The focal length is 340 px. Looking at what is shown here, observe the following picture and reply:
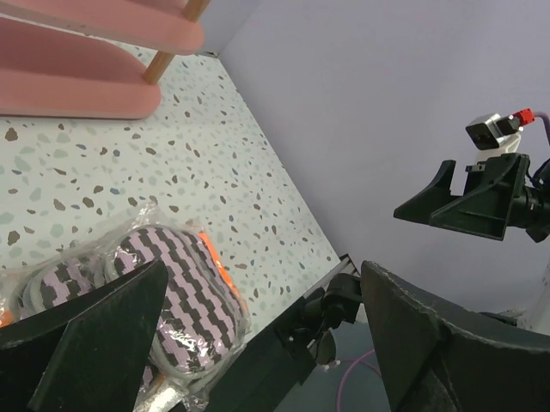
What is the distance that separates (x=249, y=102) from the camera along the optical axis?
102.9 cm

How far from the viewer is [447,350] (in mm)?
73

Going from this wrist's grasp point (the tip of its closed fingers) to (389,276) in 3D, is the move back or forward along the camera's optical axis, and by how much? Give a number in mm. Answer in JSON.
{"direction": "back", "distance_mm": 32}

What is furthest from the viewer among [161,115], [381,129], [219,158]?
[381,129]

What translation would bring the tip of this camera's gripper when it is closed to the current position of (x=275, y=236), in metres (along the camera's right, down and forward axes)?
(-0.004, 0.040, 0.639)

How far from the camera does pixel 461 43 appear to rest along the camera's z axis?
0.709 meters

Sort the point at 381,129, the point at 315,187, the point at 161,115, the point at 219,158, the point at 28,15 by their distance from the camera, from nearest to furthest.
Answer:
the point at 28,15 → the point at 161,115 → the point at 219,158 → the point at 381,129 → the point at 315,187

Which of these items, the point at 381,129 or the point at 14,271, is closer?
the point at 14,271

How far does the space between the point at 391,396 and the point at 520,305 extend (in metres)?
0.842

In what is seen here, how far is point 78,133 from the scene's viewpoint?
1.824ft

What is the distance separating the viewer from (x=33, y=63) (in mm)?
526

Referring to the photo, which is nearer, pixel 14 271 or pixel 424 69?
pixel 14 271

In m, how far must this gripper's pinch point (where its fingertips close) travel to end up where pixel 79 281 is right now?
0.245

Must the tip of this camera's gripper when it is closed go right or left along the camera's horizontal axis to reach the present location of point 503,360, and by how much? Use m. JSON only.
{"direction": "right", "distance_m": 0.045}

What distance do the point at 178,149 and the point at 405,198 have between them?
1.823 ft

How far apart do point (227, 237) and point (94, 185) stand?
258mm

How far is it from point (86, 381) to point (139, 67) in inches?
29.10

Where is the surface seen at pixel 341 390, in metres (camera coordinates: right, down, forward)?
(0.124, 0.371, 0.677)

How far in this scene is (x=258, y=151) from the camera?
0.915 meters

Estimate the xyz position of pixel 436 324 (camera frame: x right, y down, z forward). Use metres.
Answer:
(0.037, 0.027, 0.079)

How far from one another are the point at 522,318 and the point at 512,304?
28.8 cm

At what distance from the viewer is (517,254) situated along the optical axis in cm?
74.0

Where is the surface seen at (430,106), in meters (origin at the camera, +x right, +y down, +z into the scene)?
(0.347, -0.235, 0.767)

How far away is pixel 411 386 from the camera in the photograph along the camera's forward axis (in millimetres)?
92

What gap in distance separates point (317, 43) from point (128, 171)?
0.599 m

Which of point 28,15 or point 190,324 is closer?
point 190,324

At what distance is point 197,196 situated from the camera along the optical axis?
675 mm
